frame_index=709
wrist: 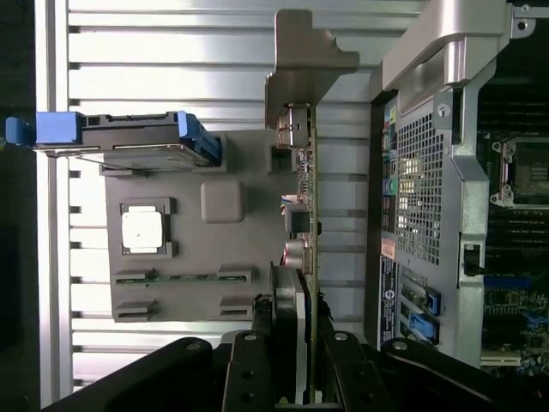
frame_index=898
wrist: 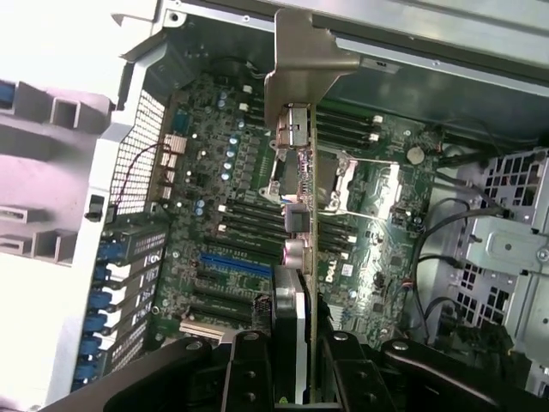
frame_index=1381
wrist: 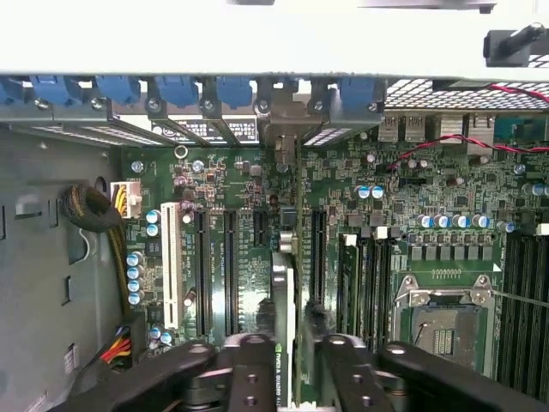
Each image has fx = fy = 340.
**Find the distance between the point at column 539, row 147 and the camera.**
23.8 centimeters.

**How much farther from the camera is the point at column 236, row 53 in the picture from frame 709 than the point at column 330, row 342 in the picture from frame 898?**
26.7 centimeters.

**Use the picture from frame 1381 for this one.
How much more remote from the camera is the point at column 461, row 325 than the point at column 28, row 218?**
9.7 centimeters.

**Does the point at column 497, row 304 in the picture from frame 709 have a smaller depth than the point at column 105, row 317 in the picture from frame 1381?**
Nope.

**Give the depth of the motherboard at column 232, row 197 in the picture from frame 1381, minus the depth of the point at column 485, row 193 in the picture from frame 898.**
-15.1 centimeters.

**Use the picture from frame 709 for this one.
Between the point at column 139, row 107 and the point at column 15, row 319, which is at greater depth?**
The point at column 15, row 319.

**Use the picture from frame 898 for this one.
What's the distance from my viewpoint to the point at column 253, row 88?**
37.5 centimeters.

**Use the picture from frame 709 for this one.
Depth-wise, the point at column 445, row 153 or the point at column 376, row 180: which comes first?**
The point at column 445, row 153.

